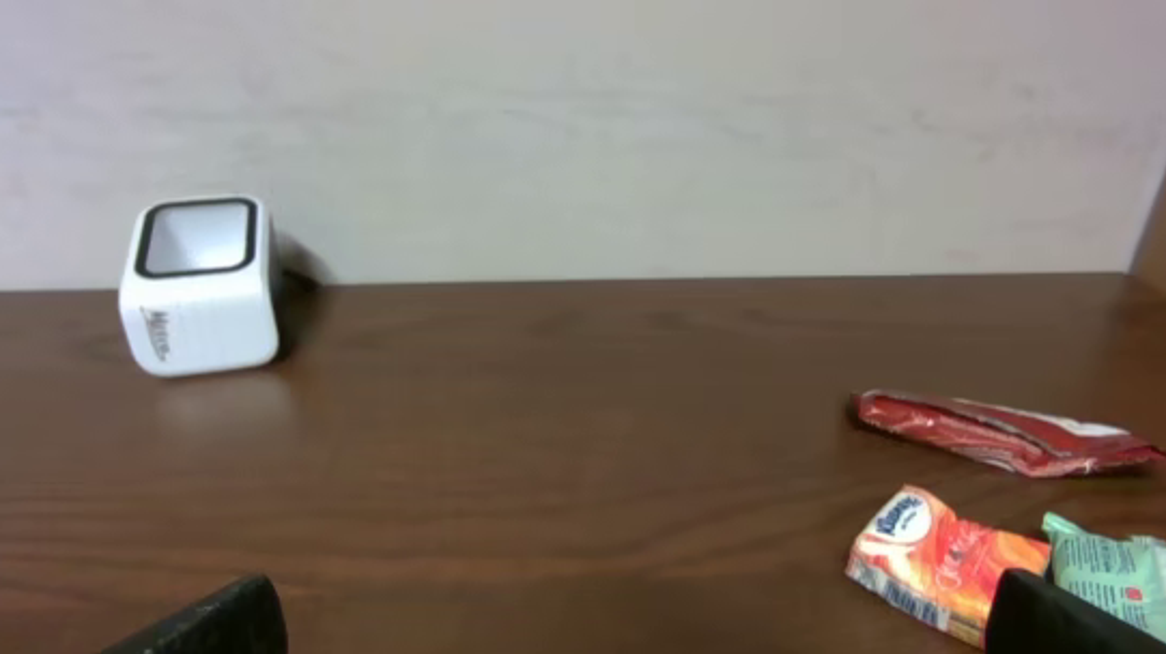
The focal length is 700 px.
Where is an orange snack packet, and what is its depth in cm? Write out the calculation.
Pixel: (928, 558)
Edges: (920, 619), (965, 521)
Size in the image = √((965 − 920)² + (619 − 521)²) = 108 px
True size ≈ 5.0 cm
Distance = focal length × true size ÷ size in the image = 700 × 5.0 ÷ 108 = 32.4 cm
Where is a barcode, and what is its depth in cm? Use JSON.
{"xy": [904, 601], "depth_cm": 30.7}
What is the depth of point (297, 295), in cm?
58.4
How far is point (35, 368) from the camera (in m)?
0.472
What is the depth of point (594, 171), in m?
0.575
